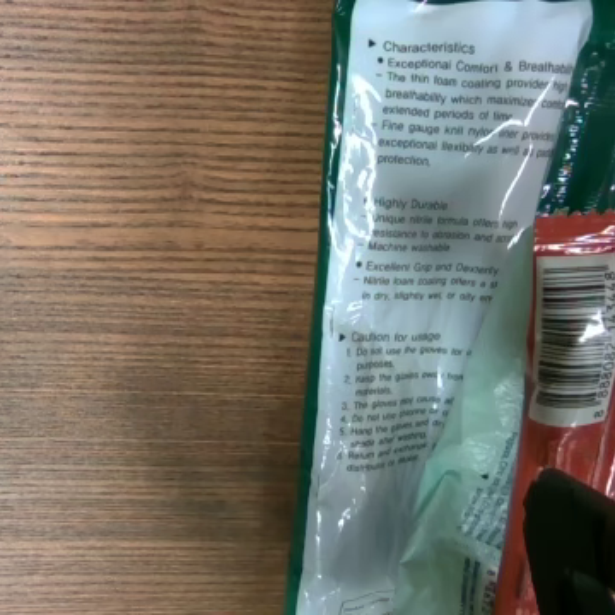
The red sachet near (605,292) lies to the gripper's right.
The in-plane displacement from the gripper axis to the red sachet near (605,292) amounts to 6.6 centimetres right and 3.2 centimetres up.
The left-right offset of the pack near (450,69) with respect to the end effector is 4.8 centimetres right.
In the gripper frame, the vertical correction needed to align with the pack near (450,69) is 6.6 centimetres up.
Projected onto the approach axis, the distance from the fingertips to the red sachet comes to 1.8 centimetres.
